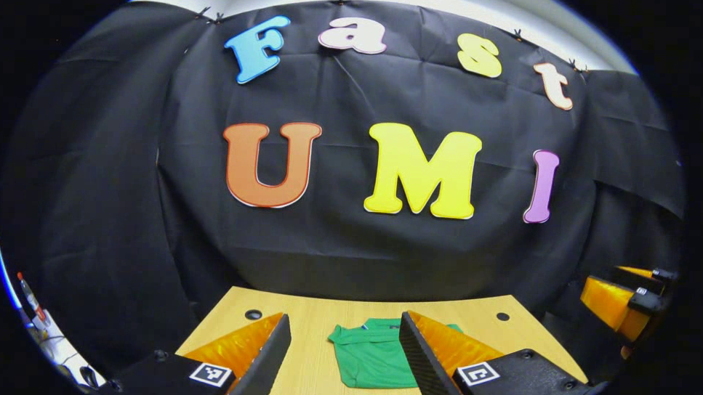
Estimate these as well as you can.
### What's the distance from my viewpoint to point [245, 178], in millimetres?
670 millimetres

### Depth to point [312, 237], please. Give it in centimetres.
67.5 centimetres

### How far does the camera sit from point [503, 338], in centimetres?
46.5 centimetres

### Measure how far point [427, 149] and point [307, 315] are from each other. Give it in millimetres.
668 millimetres

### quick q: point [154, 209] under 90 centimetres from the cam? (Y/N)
Y

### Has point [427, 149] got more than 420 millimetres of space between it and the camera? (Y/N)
Y

